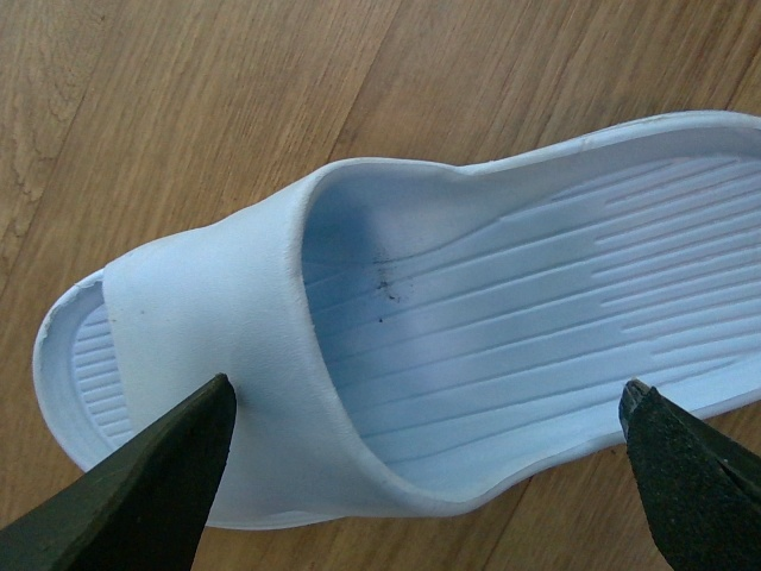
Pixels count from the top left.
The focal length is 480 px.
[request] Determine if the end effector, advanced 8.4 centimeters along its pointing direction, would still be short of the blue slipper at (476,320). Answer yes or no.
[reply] No
